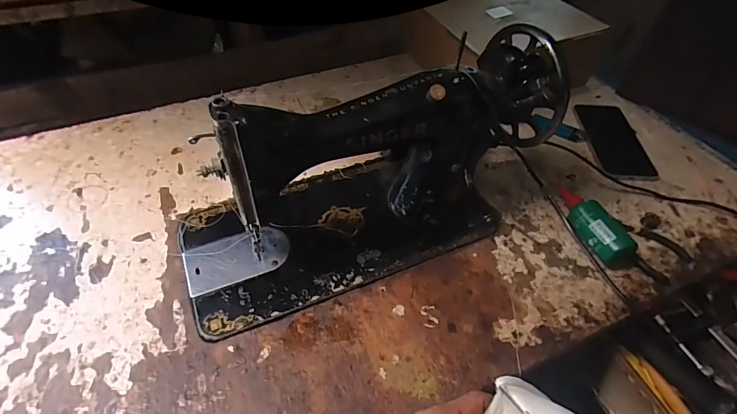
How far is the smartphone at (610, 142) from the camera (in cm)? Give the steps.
Edge pixels: (573, 106), (658, 178)
Physical span parallel to the image plane ≈ 17.4 cm
Span in pixels = √((658 - 573)² + (178 - 106)²) = 111 px
Focal length ≈ 390 px
Distance = focal length × physical span / span in pixels = 390 × 17.4 / 111 = 61.1 cm
